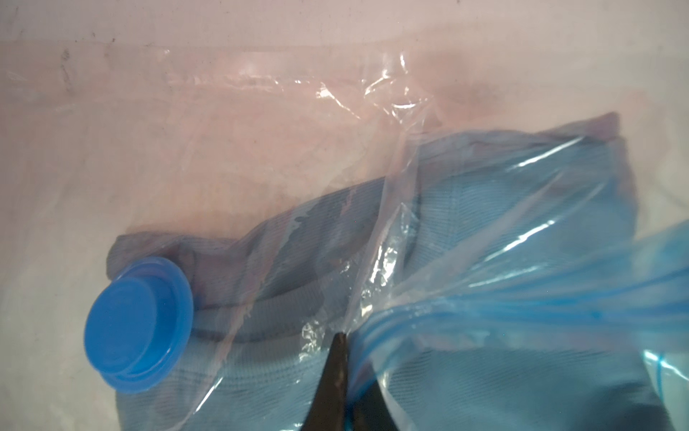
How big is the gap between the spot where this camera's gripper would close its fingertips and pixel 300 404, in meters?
0.059

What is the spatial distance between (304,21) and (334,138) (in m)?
0.065

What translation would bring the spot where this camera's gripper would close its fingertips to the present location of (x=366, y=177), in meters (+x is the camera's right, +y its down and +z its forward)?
(0.012, -0.068, 0.037)

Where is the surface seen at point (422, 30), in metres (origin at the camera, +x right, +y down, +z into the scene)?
(0.044, -0.095, 0.135)

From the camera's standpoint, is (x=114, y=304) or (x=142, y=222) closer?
(x=114, y=304)

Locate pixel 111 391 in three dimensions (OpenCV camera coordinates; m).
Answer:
(-0.129, 0.093, 0.133)

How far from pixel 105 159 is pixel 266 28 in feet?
0.372

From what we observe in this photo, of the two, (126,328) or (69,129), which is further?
(69,129)

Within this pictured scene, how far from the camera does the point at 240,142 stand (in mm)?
134

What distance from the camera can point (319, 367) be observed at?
0.415 ft

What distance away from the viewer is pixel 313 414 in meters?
0.061

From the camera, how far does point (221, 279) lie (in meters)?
0.131

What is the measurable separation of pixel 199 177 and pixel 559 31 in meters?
0.216

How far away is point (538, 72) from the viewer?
13.4 centimetres

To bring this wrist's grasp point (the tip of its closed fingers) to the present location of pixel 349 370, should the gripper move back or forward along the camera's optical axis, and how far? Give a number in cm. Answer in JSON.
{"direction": "back", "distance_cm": 2.2}

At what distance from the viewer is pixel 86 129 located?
0.442ft

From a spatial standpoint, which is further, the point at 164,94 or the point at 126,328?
the point at 164,94

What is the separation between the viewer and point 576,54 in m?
0.135

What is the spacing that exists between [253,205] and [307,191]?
3.1 cm

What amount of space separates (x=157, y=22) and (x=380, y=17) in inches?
4.97

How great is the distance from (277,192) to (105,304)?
0.287 ft

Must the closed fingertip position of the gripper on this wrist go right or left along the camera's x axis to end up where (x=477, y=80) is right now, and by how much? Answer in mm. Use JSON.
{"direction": "right", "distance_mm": 73}

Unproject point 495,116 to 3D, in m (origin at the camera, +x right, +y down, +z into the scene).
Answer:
(0.082, -0.049, 0.131)

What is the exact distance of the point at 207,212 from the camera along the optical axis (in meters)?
0.134

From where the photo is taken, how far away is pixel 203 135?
0.440 ft
